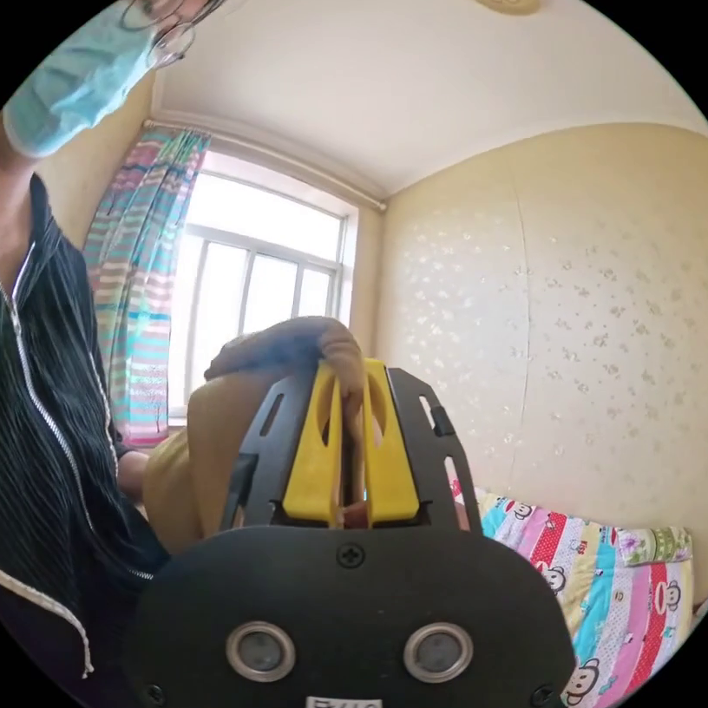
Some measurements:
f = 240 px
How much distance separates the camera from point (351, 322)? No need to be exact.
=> ~2.3 m
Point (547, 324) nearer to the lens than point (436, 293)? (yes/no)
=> yes
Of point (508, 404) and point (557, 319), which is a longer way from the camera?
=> point (508, 404)
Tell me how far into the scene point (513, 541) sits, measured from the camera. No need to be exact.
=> ~0.8 m
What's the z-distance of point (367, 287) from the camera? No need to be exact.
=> ~2.4 m
